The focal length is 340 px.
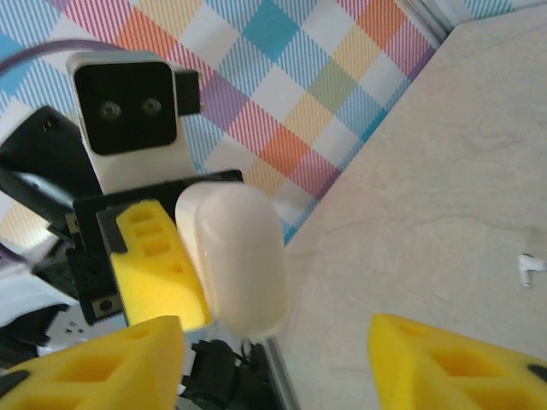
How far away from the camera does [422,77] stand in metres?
0.687

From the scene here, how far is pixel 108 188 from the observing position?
6.86 inches

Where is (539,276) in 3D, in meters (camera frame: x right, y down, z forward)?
(0.265, 0.069, 0.326)

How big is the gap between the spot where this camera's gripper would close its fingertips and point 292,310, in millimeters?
545

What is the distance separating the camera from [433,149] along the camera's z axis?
543 millimetres

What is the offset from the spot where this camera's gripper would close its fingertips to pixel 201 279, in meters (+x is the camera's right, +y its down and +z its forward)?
(-0.023, -0.012, 0.013)

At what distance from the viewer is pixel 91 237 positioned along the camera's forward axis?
0.155m

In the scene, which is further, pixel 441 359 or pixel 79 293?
pixel 79 293

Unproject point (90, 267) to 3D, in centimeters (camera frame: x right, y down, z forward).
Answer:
(-8.6, 3.0, 16.0)

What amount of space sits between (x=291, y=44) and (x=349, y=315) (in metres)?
0.534

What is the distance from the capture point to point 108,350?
0.233 feet

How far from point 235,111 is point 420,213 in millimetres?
414

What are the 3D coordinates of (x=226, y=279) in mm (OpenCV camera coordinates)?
(-12, 21, 97)

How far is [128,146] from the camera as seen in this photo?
157mm

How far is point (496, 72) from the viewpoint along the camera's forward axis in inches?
20.60

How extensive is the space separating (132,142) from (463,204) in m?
0.430

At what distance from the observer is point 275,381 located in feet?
1.740

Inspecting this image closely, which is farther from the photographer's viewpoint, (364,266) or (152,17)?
(152,17)

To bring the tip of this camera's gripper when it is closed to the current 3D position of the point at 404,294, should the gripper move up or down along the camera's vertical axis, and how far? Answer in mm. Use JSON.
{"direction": "down", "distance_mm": 81}

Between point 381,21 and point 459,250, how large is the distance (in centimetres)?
54.6

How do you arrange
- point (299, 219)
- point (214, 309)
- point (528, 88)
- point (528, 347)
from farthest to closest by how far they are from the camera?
1. point (299, 219)
2. point (528, 88)
3. point (528, 347)
4. point (214, 309)

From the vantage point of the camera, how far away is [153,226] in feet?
0.433

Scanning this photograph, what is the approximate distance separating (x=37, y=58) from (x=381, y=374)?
2.414ft

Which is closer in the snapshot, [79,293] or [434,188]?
[79,293]

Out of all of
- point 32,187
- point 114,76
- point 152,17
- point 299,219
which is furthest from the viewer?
point 299,219

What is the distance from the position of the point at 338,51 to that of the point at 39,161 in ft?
2.129

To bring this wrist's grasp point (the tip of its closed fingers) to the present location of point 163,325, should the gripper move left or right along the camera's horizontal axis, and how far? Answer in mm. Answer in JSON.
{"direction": "left", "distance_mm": 27}
